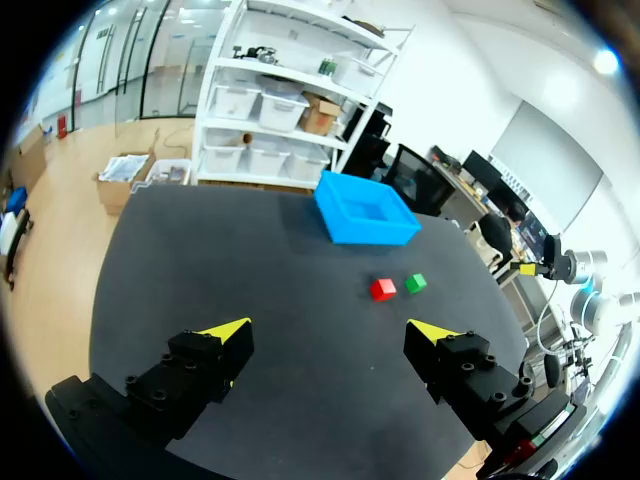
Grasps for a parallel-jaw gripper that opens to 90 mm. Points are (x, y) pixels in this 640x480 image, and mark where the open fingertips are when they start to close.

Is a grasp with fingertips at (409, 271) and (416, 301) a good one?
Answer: Yes

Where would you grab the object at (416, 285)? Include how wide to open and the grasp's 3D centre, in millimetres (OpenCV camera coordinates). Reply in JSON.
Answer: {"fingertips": [[400, 278], [424, 292]], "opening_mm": 72, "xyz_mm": [184, 89, 428]}

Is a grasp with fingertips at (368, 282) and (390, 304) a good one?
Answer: Yes

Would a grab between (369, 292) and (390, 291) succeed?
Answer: Yes

